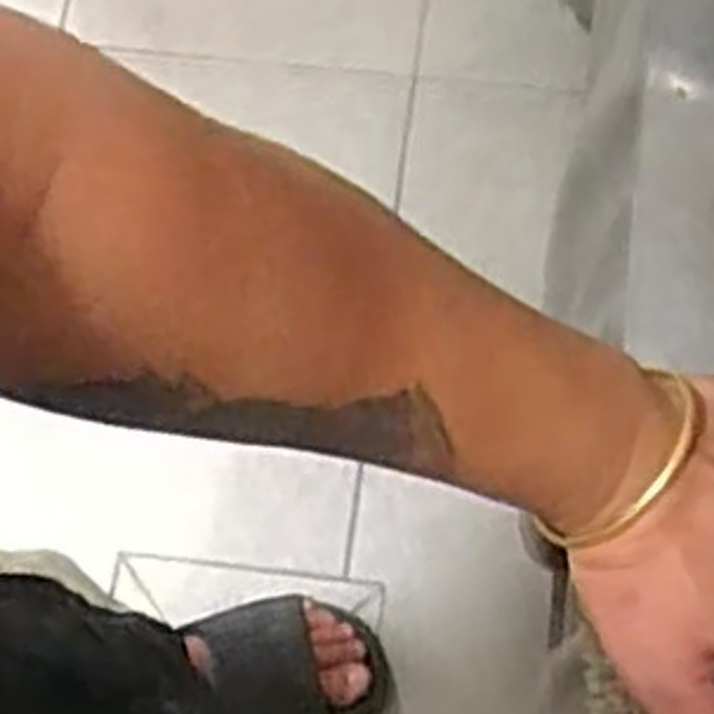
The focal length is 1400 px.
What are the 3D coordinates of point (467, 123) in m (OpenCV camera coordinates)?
(0.120, -0.254, 1.504)

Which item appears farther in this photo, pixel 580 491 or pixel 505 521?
pixel 505 521

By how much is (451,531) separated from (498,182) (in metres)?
0.420

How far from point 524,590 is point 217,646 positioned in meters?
0.277

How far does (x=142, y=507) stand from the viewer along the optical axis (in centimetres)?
134.9

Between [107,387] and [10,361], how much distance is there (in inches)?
1.07

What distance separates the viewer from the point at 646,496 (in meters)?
0.444

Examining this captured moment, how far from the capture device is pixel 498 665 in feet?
4.110

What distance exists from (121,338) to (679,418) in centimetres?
20.6

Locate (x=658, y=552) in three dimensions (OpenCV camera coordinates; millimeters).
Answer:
(95, 62, 442)

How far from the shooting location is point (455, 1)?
1542 millimetres

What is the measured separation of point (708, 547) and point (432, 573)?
33.96 inches

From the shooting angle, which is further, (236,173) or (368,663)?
(368,663)

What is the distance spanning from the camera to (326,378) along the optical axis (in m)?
0.368

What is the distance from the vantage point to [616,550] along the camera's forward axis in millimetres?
447

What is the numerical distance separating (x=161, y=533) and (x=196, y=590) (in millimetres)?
63

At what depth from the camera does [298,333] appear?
0.354 metres

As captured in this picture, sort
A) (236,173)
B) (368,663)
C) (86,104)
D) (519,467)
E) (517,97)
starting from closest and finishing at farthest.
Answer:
(86,104)
(236,173)
(519,467)
(368,663)
(517,97)

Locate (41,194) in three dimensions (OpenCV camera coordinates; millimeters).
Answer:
(-67, -35, 299)

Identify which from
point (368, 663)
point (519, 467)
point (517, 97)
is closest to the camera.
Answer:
point (519, 467)

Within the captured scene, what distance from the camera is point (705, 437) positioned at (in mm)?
452

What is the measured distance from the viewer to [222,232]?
1.083ft

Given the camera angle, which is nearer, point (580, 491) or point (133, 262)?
point (133, 262)
